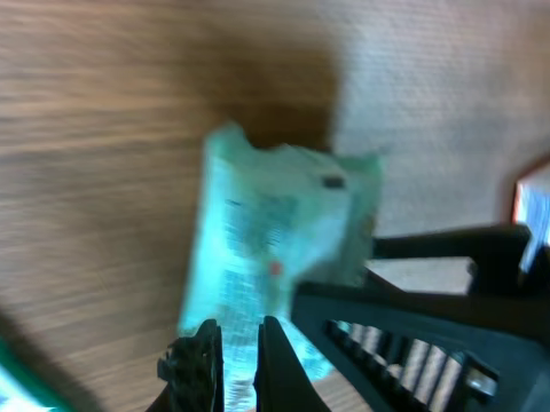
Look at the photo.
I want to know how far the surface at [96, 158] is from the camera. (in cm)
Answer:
Its depth is about 11.6 cm.
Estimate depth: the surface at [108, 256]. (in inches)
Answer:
It's roughly 5.1 in from the lens.
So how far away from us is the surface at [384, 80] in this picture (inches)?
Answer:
Around 6.5 in.
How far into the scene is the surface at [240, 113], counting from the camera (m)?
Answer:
Around 0.136 m.
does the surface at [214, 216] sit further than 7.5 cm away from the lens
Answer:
yes
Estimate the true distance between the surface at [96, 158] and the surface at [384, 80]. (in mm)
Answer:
Around 122 mm, point to point.
